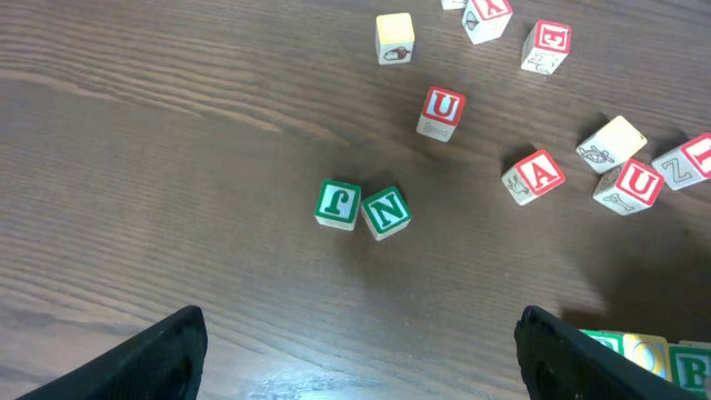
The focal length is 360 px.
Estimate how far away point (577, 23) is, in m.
0.349
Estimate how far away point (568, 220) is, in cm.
29.7
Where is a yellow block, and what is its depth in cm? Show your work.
Position in the image: (396, 32)
Opposite edges: (378, 30), (413, 26)
Apparent size = √((413 − 378)² + (30 − 26)²) = 35 px
Actual size ≈ 3.0 cm
Depth = focal length × actual size / apparent size = 360 × 3.0 / 35 = 30.9 cm
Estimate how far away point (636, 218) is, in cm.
29.7
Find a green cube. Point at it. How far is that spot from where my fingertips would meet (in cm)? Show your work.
Where the fingertips would meet: pixel (354, 328), depth ≈ 9.5 cm
Green cube: pixel (339, 198), depth ≈ 27.3 cm
Forward = object depth − fingertip depth = 27.3 − 9.5 = 17.8 cm
Right of the fingertips ≈ -1.3 cm
Down from the fingertips ≈ -3.6 cm
Total distance = √(forward² + right² + down²) = √(17.8² + (-1.3)² + (-3.6)²) = 18.2 cm
